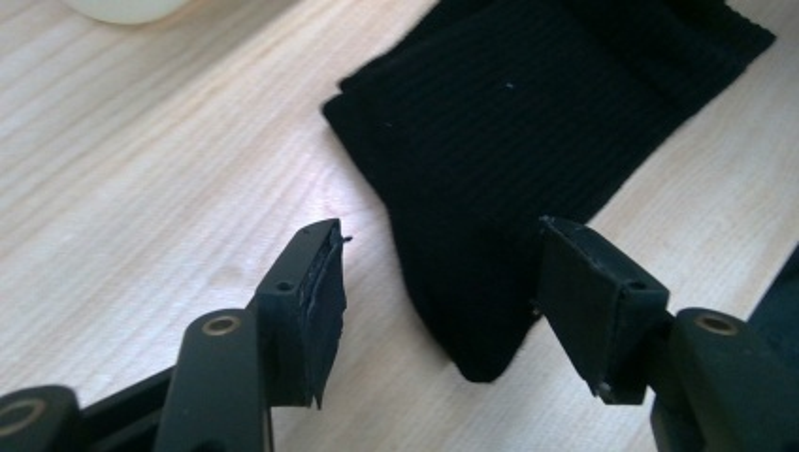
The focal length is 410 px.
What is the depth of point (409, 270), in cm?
12.0
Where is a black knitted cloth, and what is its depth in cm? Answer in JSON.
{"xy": [500, 121], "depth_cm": 12.1}
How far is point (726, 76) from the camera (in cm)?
13.9
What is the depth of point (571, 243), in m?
0.082
